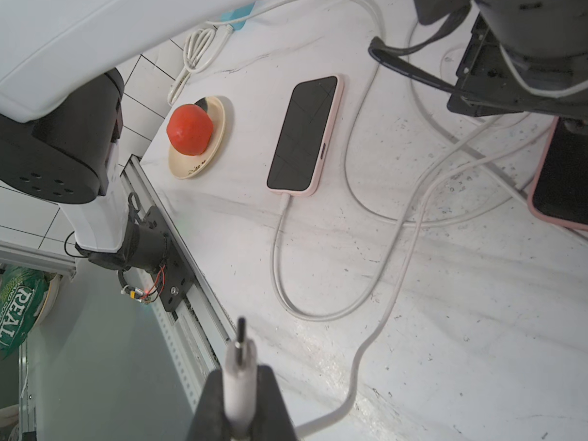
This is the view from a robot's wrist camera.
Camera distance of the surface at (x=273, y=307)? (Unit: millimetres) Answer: Close to 385mm.
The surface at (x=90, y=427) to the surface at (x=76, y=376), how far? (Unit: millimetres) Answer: 112mm or so.
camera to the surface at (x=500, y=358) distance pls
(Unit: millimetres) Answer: The depth is 267mm.
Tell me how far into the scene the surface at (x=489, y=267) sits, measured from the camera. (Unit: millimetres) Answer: 285mm, roughly.
